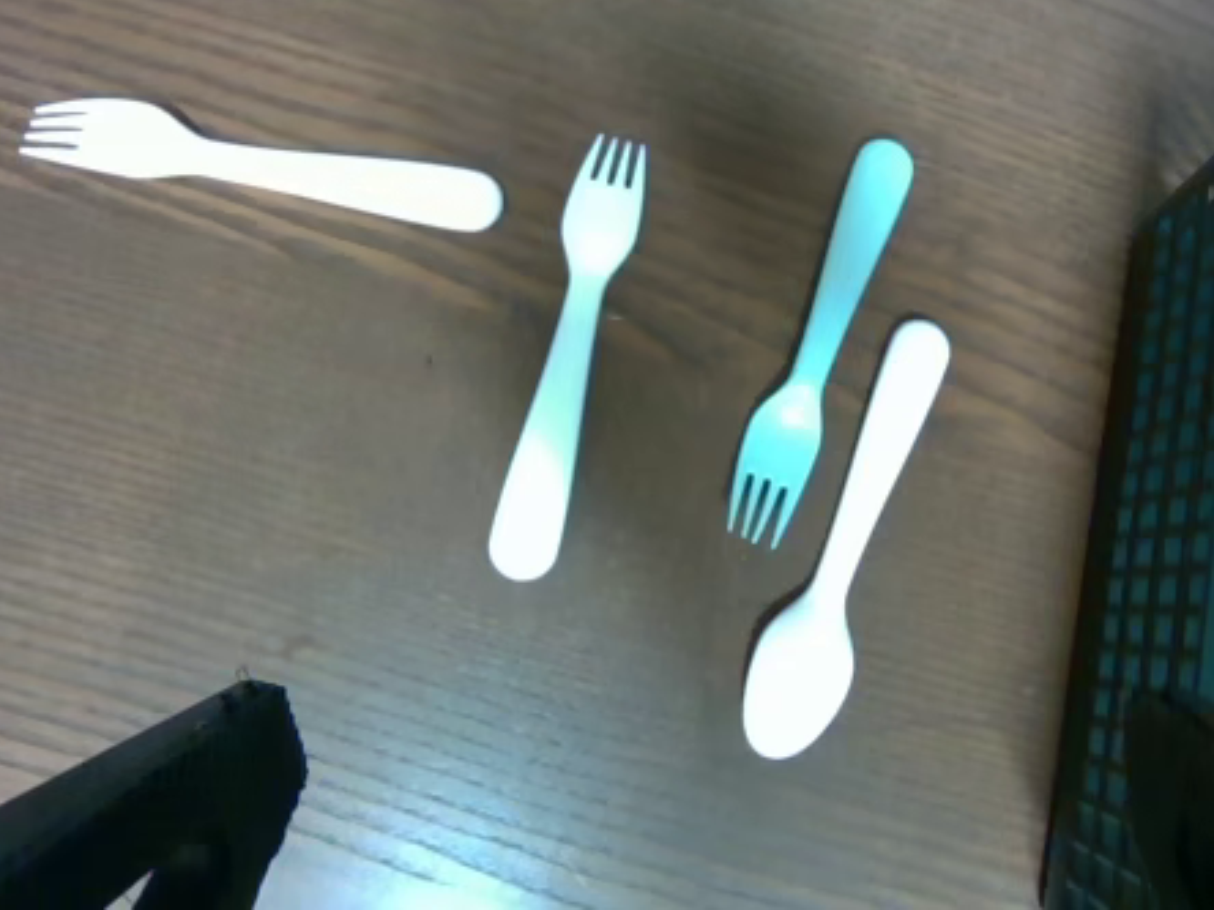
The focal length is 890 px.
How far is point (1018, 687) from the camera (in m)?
0.31
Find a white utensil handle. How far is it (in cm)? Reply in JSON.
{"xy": [917, 362], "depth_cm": 31.9}
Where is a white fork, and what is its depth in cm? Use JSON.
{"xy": [113, 135], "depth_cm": 29.8}
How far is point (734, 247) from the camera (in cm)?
32.3
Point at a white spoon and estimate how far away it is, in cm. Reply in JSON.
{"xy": [799, 665], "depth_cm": 29.3}
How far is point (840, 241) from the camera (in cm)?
32.4
